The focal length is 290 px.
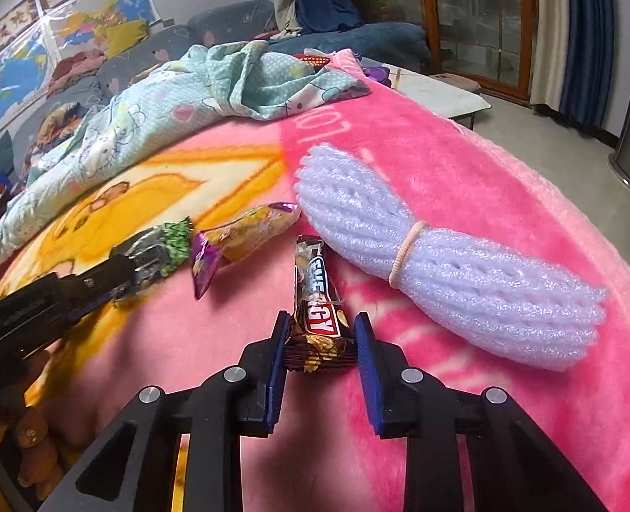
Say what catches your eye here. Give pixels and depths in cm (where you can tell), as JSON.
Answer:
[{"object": "brown energy bar wrapper", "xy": [318, 313], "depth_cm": 11.3}, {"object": "floor", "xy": [556, 133]}, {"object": "black wrapper", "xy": [164, 248], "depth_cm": 16.4}]

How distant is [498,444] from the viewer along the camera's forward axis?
0.146 ft

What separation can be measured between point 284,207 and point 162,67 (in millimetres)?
454

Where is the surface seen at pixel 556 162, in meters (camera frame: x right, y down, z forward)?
(1.167, -0.450, 0.943)

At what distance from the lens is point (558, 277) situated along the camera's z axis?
62 mm

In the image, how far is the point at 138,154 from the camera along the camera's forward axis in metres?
0.312

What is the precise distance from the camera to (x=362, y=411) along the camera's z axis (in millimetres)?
99

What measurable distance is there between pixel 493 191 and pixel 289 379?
0.545ft

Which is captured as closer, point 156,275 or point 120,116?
point 156,275

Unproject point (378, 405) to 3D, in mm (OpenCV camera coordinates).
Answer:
(17, 40, 66)

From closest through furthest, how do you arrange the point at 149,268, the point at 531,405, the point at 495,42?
the point at 531,405
the point at 149,268
the point at 495,42

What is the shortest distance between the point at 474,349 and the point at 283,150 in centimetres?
21.2

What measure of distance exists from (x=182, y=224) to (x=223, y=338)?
0.315 ft

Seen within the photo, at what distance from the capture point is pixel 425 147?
20.2 centimetres

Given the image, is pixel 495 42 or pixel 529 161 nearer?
pixel 529 161

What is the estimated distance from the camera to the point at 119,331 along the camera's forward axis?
0.479 feet

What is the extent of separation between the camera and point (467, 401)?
2.56 inches

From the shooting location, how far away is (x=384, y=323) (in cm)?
12.2
